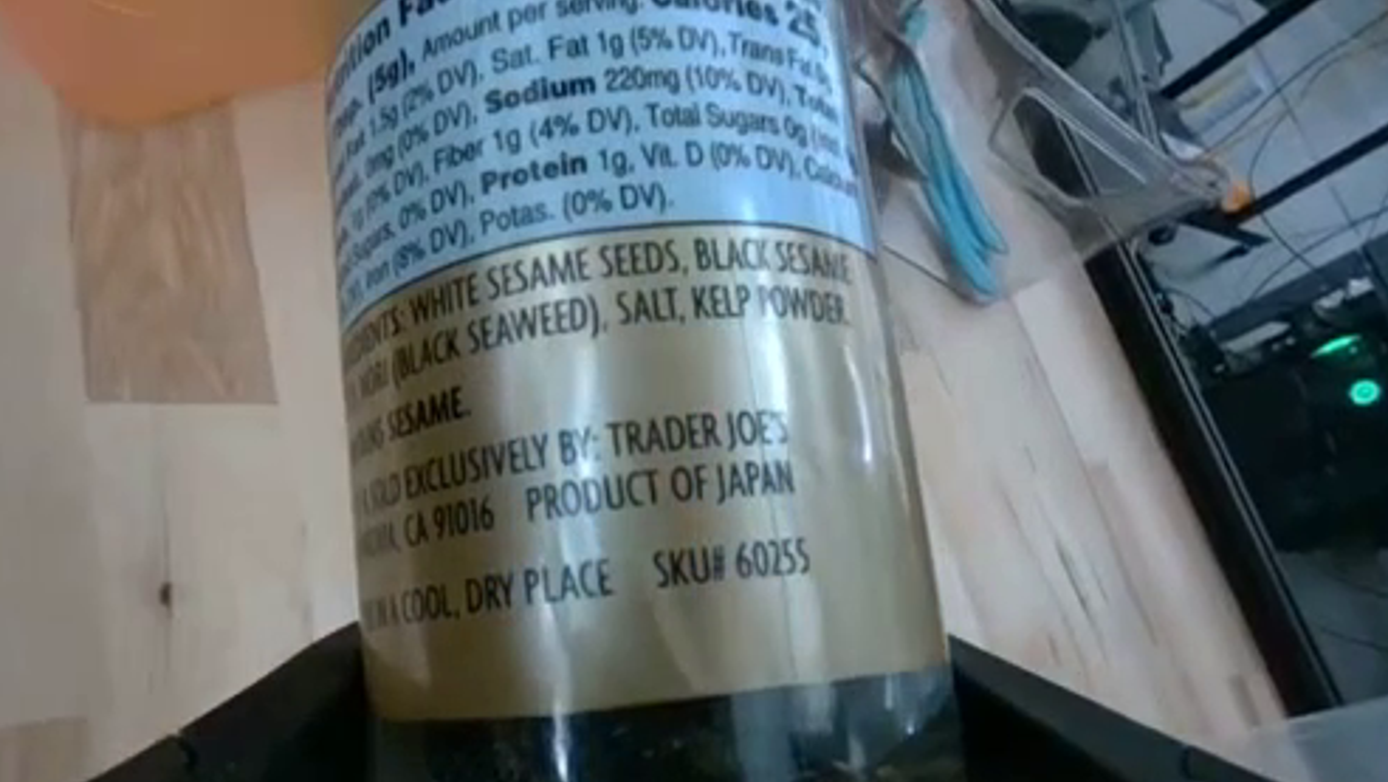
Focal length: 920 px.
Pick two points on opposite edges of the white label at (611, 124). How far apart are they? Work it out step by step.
Physical span ~ 5.1 cm
Opposite edges: (330, 167), (841, 90)
Apparent span = sqrt((841 - 330)**2 + (167 - 90)**2) = 517 px
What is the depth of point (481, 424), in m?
0.077
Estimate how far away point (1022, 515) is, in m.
0.413
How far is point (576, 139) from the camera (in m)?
0.078
